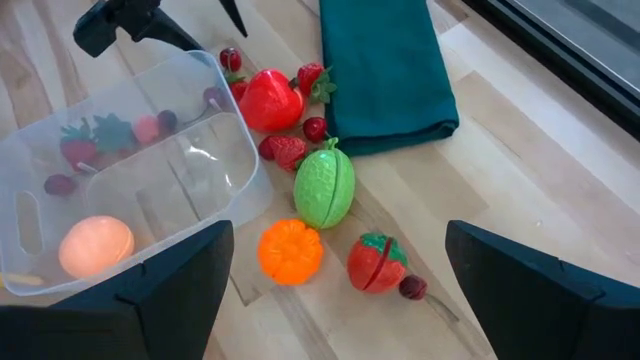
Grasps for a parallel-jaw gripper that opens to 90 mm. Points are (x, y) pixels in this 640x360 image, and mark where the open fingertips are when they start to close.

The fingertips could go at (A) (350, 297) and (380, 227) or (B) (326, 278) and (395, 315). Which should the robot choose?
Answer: A

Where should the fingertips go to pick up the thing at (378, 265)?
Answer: [[339, 247], [412, 284]]

